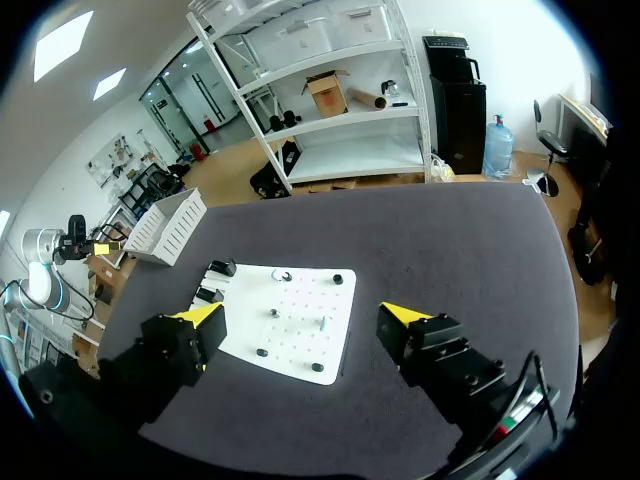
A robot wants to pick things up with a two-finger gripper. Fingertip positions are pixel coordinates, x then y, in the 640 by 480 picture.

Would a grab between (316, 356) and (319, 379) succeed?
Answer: Yes

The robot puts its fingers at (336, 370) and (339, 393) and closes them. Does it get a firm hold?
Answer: No

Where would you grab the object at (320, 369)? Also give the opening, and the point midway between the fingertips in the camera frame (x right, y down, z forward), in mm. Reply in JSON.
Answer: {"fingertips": [[317, 380], [318, 355]], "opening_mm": 32, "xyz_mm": [12, 160, 215]}

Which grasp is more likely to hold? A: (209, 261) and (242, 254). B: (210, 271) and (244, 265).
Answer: B

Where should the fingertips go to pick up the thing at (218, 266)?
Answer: [[222, 286], [231, 255]]

